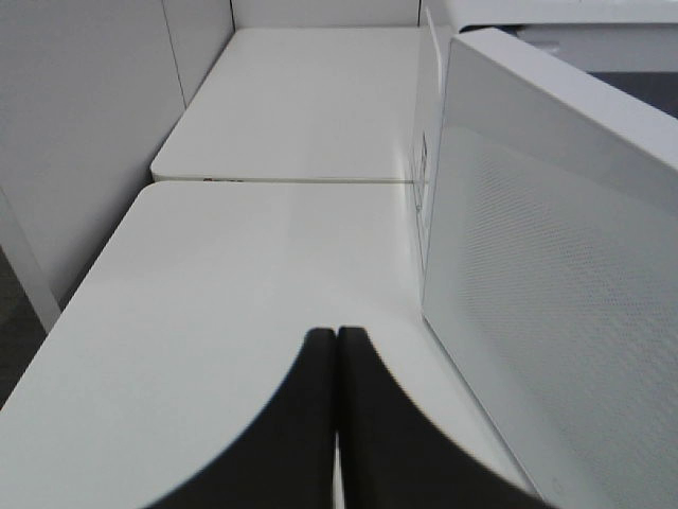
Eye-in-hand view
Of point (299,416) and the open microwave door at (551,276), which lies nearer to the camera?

Point (299,416) is in front.

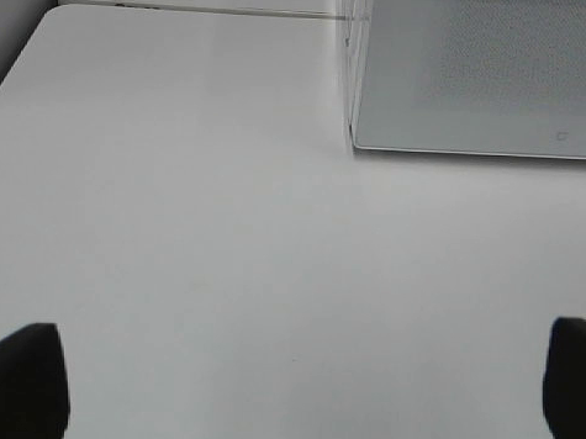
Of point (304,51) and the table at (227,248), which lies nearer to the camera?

The table at (227,248) is in front.

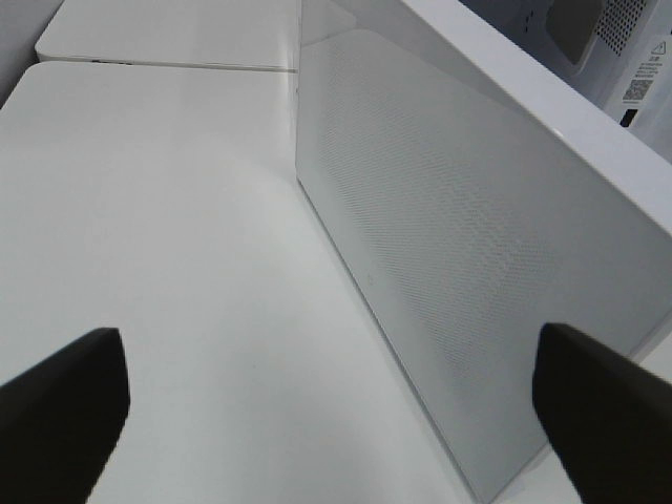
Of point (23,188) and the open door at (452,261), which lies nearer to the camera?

The open door at (452,261) is in front.

